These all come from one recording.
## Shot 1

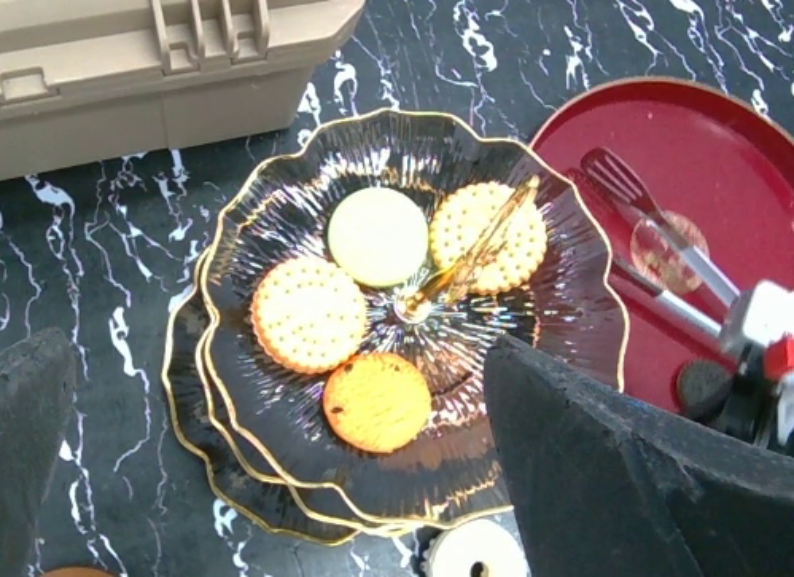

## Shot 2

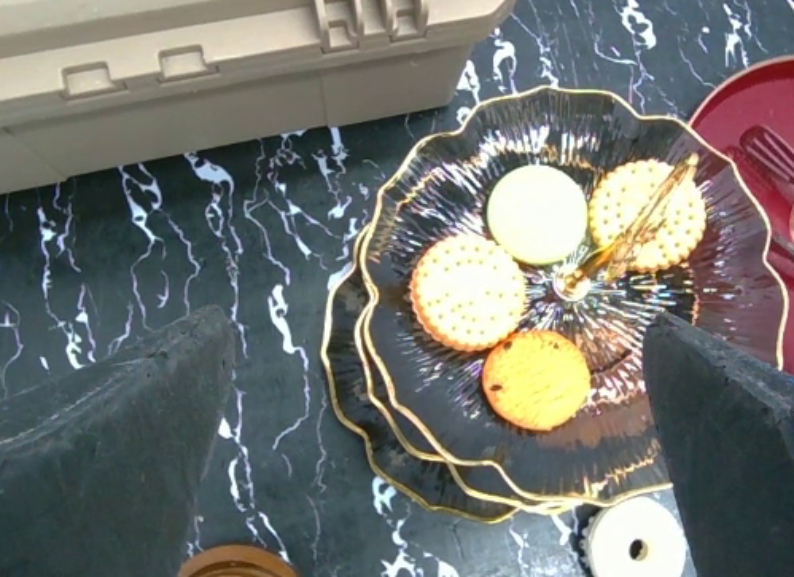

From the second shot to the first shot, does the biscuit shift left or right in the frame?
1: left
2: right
1
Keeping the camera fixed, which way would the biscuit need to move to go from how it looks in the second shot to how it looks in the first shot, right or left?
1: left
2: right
1
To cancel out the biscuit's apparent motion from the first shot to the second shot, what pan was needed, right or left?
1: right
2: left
1
